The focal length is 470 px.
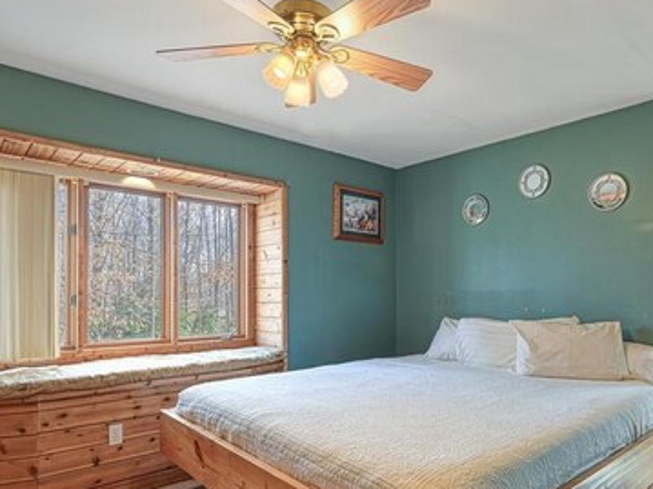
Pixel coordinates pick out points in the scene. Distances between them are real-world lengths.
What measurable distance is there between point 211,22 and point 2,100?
1.32 metres

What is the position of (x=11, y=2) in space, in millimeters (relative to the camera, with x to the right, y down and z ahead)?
(-1279, -979, 2323)

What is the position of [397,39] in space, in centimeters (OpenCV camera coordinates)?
(36, -96, 237)

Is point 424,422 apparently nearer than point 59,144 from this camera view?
Yes

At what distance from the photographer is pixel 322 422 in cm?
188

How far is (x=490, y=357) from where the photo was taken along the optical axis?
3.22 metres

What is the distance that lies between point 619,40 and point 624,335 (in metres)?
1.77

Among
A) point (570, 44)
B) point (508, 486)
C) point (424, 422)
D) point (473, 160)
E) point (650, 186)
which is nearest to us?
point (508, 486)

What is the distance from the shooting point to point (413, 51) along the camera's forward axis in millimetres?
2486

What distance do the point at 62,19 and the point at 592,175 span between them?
3.11m

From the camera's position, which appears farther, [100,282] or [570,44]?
[100,282]

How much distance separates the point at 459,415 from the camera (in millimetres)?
1922

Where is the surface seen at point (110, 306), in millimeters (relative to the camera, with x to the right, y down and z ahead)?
(-1430, 450, 3412)

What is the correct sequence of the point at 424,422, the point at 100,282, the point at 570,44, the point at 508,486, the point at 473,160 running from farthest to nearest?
1. the point at 473,160
2. the point at 100,282
3. the point at 570,44
4. the point at 424,422
5. the point at 508,486

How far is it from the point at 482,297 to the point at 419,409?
202 centimetres

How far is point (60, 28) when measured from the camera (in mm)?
2508

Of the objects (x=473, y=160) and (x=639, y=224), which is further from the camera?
(x=473, y=160)

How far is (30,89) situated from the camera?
9.73 feet

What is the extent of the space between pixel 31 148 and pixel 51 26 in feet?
2.63

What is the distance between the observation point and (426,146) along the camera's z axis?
4.06 metres

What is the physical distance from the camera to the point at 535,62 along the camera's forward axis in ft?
8.26

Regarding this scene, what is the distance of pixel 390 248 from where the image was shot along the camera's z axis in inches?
183

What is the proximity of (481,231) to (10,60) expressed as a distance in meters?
3.21
